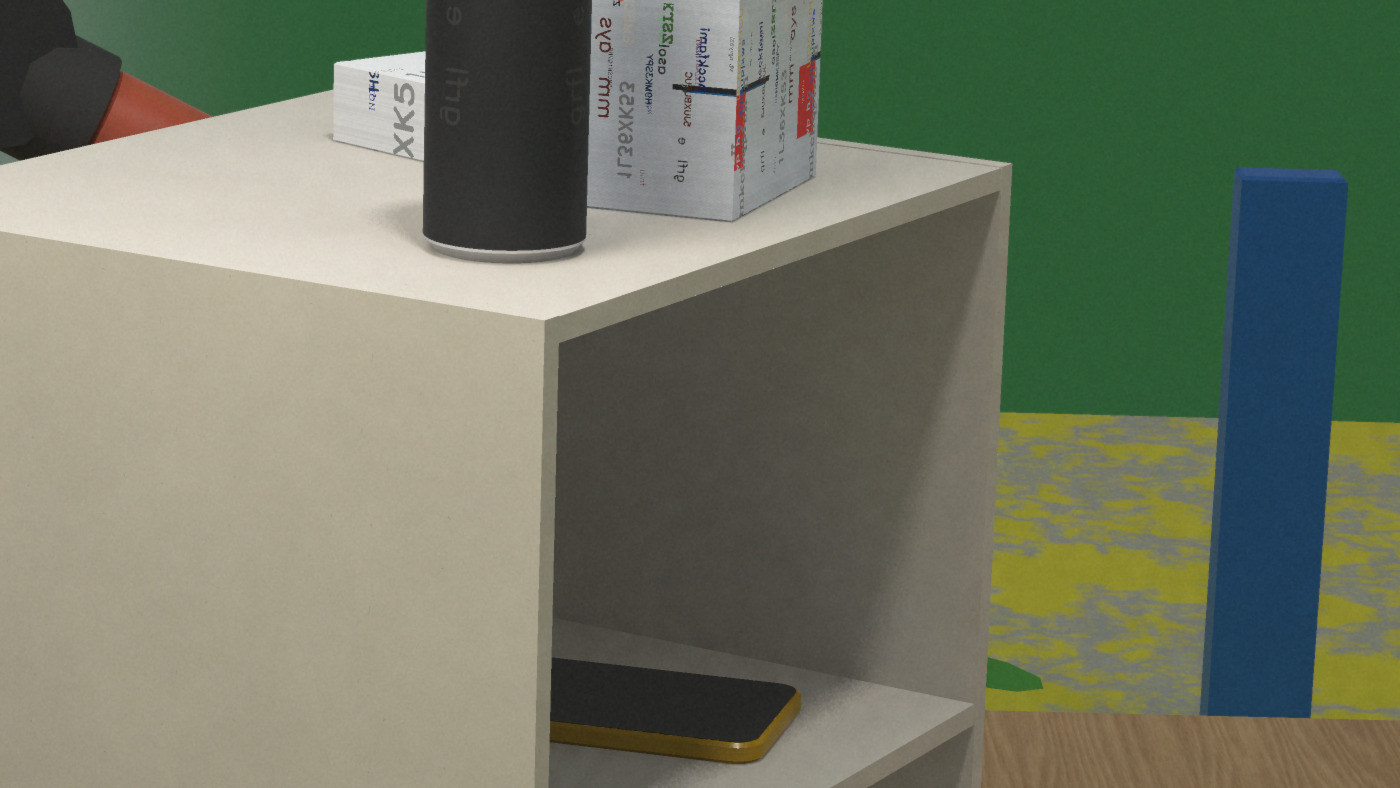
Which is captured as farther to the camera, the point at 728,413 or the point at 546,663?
the point at 728,413

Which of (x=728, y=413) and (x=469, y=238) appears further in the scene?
(x=728, y=413)

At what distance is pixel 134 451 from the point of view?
1.32 metres

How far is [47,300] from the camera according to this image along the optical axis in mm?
1323

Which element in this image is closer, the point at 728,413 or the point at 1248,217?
the point at 728,413

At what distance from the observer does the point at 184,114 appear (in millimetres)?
1783

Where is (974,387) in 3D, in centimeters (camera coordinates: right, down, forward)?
(10.2, -0.2, 151.5)

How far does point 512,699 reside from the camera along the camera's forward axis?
1.26 m

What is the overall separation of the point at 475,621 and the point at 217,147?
0.961 ft

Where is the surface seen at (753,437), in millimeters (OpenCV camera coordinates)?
(21, 17, 1568)

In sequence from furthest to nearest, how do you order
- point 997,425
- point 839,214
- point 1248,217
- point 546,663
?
point 1248,217, point 997,425, point 839,214, point 546,663

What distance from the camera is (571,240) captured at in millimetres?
1311

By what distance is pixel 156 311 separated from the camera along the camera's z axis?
4.268 feet

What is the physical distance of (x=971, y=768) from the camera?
1547 mm

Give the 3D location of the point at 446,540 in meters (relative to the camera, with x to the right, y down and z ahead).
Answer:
(-0.078, 0.045, 1.261)

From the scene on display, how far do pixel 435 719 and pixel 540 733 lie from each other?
0.04m

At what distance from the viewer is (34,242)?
132.1 centimetres

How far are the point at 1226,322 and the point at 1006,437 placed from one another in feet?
4.93

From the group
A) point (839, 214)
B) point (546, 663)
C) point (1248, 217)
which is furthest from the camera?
point (1248, 217)

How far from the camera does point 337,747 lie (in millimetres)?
1298

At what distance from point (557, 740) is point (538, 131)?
0.920ft

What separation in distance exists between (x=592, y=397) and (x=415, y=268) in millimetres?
314

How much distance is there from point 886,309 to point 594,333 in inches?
5.14
